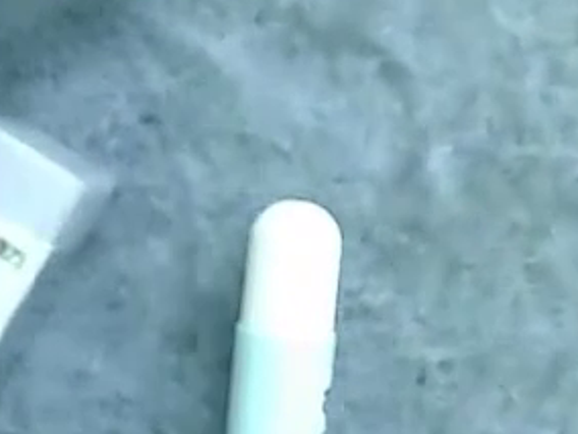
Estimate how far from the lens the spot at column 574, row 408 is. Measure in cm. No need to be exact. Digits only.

12

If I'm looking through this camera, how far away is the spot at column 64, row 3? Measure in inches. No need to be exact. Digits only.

5

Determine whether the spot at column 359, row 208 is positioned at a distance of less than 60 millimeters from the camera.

no

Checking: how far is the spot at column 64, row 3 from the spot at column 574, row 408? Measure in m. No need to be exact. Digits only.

0.09

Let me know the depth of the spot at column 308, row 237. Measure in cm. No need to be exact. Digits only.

11

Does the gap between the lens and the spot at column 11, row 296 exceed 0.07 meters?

yes

